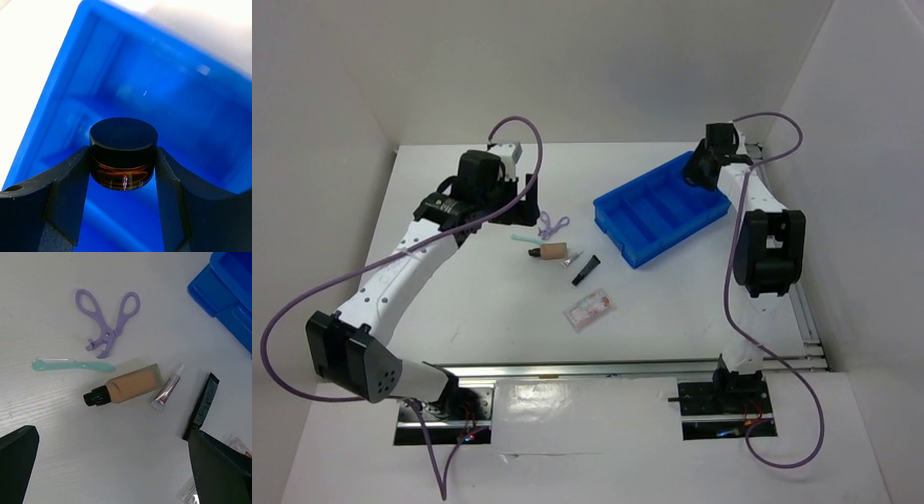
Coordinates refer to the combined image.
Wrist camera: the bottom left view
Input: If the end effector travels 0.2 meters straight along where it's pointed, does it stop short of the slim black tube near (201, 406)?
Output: No.
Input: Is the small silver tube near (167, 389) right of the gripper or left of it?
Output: Right.
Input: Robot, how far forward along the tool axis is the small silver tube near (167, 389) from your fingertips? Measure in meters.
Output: About 0.174 meters.
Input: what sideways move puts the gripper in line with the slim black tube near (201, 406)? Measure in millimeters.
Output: 110 millimeters right.
